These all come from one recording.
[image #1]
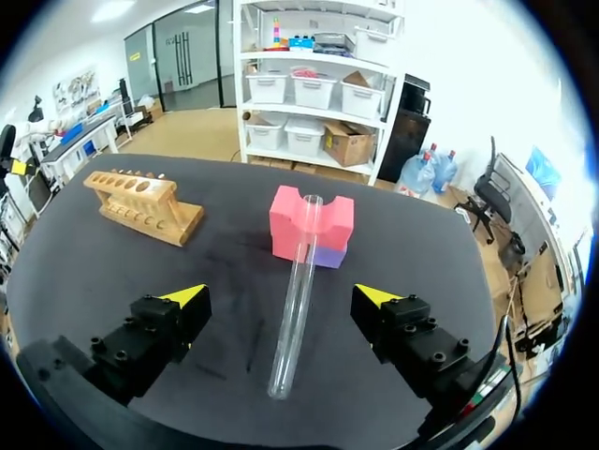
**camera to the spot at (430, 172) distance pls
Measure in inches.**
Approx. 45.3in

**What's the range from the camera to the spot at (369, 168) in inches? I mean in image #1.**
Approx. 59.3in

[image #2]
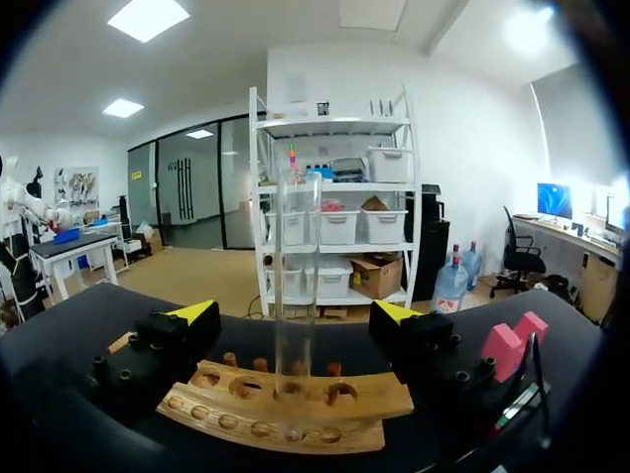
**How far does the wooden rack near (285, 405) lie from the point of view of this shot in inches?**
Approx. 3.6in

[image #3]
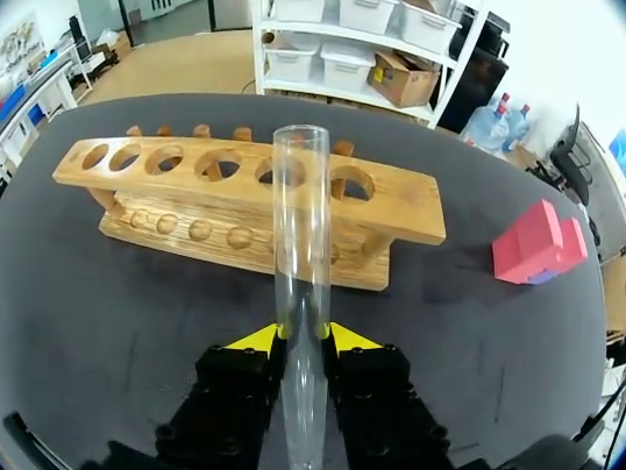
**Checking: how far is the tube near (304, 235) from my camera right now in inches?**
Approx. 3.5in

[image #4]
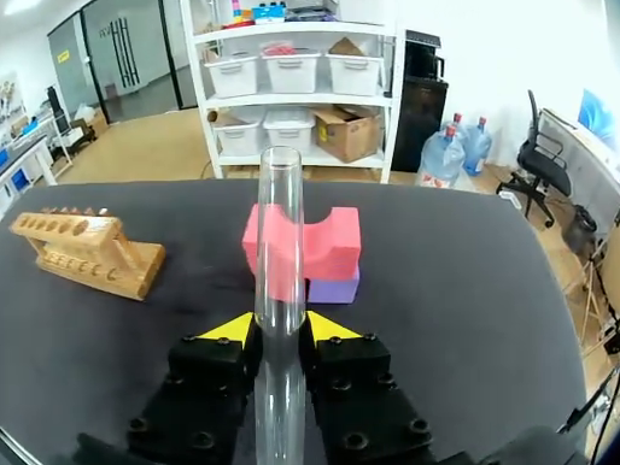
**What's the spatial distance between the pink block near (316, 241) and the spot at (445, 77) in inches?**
Approx. 78.1in

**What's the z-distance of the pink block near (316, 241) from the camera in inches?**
Approx. 7.2in

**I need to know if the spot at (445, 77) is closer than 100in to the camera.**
Yes

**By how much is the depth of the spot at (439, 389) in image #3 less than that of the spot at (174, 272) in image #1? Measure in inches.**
3.0in

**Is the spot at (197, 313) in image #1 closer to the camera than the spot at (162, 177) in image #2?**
Yes

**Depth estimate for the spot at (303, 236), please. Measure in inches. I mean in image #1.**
Approx. 7.5in

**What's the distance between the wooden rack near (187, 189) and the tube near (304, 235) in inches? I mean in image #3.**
Approx. 2.1in

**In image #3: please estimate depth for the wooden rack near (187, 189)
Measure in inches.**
Approx. 3.7in

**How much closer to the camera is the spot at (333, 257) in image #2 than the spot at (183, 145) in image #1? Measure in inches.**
15.3in

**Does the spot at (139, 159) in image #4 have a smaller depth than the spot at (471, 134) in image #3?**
No

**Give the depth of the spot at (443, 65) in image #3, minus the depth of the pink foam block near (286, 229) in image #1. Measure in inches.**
35.8in

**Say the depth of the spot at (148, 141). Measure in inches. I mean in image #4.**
Approx. 90.0in

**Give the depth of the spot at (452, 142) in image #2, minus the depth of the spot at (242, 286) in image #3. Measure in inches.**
57.2in

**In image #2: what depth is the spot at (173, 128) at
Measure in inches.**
Approx. 110.3in

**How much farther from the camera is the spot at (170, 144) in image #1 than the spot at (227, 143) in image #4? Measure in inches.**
24.7in

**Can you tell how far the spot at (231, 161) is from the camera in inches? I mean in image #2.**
Approx. 117.7in

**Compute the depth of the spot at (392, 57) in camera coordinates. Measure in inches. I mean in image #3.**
Approx. 42.7in

